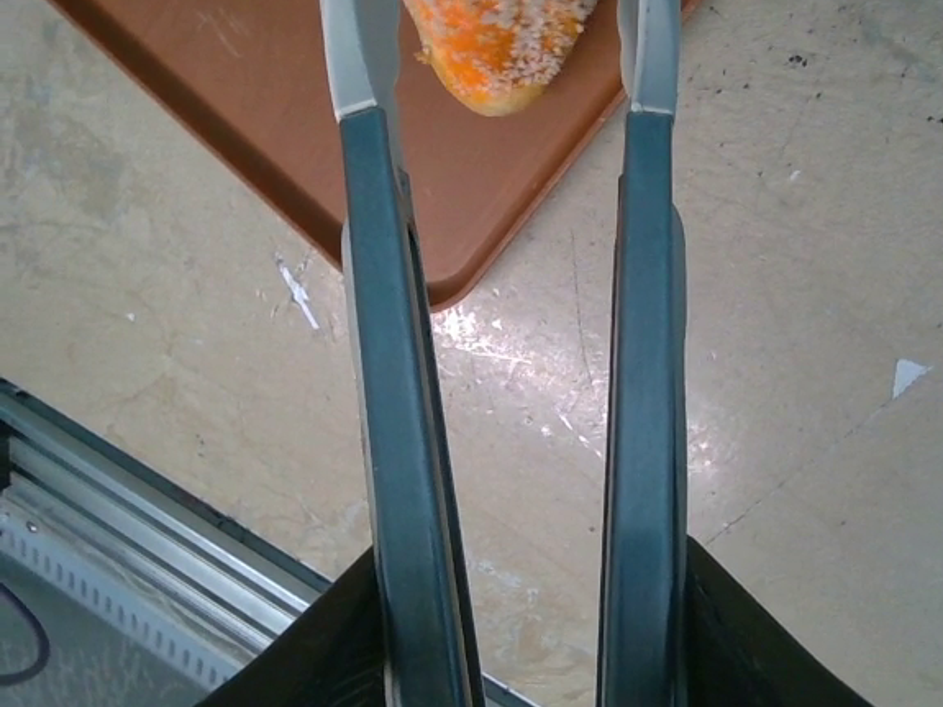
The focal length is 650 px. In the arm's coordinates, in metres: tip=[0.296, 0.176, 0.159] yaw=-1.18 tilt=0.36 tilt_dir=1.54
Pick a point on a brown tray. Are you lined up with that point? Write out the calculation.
Brown tray: at (214, 74)
Spot straight below the gripper: (535, 568)
Error right in the image ~ -0.186 m
Error up in the image ~ 0.083 m
Image right, in the arm's axes = (cos(yaw), sin(yaw)) = (cos(-1.18), sin(-1.18)) = (0.381, -0.925)
Image up, in the arm's axes = (-sin(yaw), cos(yaw)) = (0.925, 0.381)
Move = error right * image right + error up * image up = -0.186 * (0.381, -0.925) + 0.083 * (0.925, 0.381) = (0.006, 0.204) m
Goal = tip + move = (0.296, 0.176) + (0.006, 0.204) = (0.302, 0.380) m
Distance to move = sqrt(0.006**2 + 0.204**2) = 0.204 m
Lined up (within 0.02 m)? 0.204 >= 0.02, so no
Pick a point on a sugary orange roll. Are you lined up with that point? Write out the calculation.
Sugary orange roll: at (492, 17)
Spot straight below the gripper: (535, 568)
Error right in the image ~ -0.044 m
Error up in the image ~ 0.090 m
Image right, in the arm's axes = (cos(yaw), sin(yaw)) = (cos(-1.18), sin(-1.18)) = (0.381, -0.925)
Image up, in the arm's axes = (-sin(yaw), cos(yaw)) = (0.925, 0.381)
Move = error right * image right + error up * image up = -0.044 * (0.381, -0.925) + 0.090 * (0.925, 0.381) = (0.066, 0.075) m
Goal = tip + move = (0.296, 0.176) + (0.066, 0.075) = (0.362, 0.251) m
Distance to move = sqrt(0.066**2 + 0.075**2) = 0.100 m
Lined up (within 0.02 m)? 0.100 >= 0.02, so no
